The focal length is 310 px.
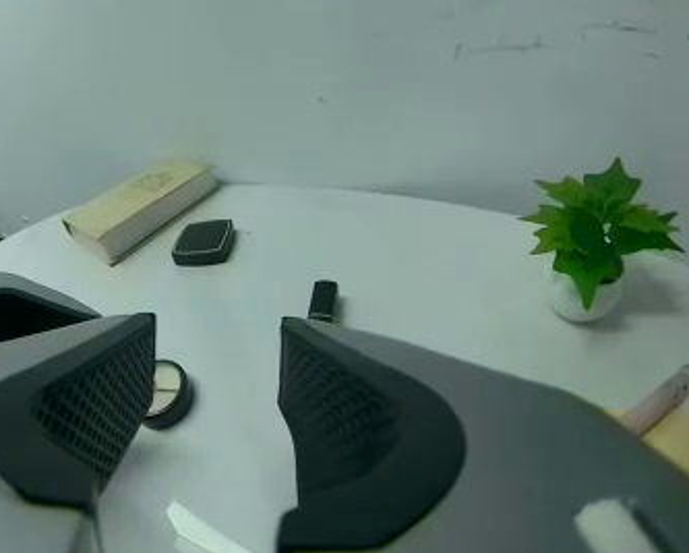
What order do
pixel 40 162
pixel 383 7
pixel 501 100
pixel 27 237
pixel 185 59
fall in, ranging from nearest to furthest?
1. pixel 383 7
2. pixel 501 100
3. pixel 185 59
4. pixel 27 237
5. pixel 40 162

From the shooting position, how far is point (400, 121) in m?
0.343

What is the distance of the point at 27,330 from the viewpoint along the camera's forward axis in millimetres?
152

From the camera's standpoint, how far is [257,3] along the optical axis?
26.7 cm

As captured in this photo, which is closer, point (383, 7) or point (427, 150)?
point (383, 7)

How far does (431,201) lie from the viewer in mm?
381

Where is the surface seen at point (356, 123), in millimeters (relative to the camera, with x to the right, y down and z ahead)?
(24, -179, 356)

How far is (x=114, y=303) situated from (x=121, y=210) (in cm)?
14.6

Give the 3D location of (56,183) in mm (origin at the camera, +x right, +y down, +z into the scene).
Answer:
(-910, -246, 691)

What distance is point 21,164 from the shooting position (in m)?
0.729

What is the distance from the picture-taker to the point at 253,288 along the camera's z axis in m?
0.299

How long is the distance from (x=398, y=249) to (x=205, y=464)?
9.63 inches

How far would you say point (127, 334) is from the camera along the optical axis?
79 millimetres

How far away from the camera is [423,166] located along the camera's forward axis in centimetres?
37.4

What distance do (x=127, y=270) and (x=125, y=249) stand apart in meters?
0.037

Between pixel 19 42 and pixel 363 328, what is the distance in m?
1.010

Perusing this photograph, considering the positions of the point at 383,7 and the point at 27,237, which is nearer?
the point at 383,7

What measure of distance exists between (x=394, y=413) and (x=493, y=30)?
34.5 centimetres

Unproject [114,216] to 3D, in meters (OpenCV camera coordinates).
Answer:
(-0.294, -0.063, 0.330)

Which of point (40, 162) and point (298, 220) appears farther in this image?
point (40, 162)

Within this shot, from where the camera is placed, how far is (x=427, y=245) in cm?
32.8

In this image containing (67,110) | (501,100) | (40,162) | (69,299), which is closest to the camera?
(69,299)

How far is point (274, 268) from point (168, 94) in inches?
13.62
